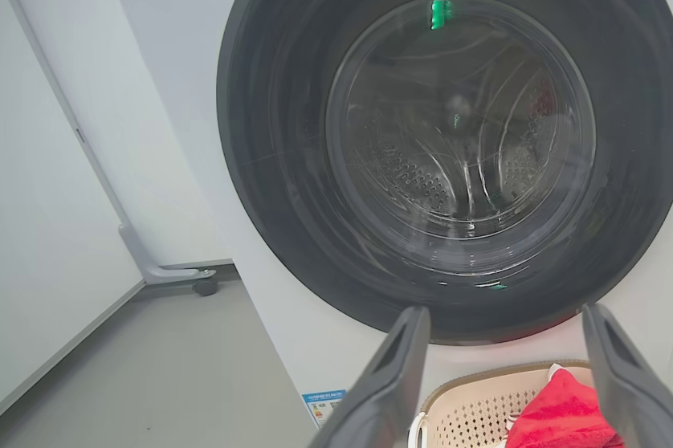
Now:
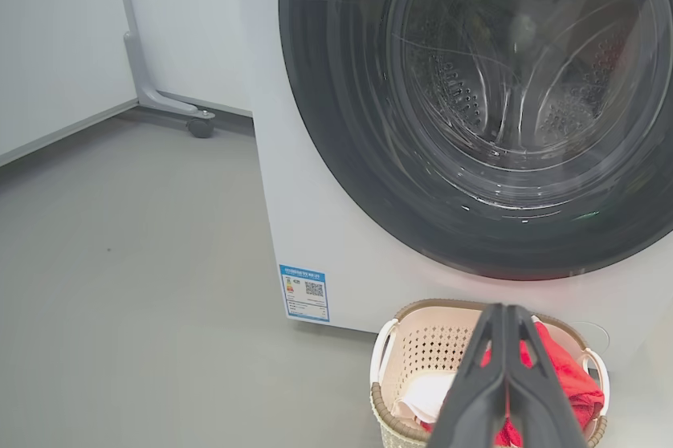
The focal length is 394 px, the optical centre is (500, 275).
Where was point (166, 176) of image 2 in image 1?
[184, 341]
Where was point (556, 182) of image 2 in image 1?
[530, 234]
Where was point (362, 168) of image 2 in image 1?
[348, 283]
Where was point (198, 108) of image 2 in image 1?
[199, 270]
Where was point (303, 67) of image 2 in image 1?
[269, 215]
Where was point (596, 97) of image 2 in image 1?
[536, 148]
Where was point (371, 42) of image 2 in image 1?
[321, 173]
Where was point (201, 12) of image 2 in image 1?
[178, 187]
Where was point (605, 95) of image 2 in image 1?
[544, 144]
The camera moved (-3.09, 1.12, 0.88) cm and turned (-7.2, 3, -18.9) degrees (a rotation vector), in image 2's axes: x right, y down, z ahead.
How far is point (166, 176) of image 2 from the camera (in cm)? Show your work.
Same point in image 1: (184, 341)
Lens distortion: too large to triangulate
Depth ~ 79.2 cm
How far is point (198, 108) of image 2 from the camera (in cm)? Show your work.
Same point in image 1: (199, 270)
Lens distortion: too large to triangulate
Depth ~ 92.5 cm
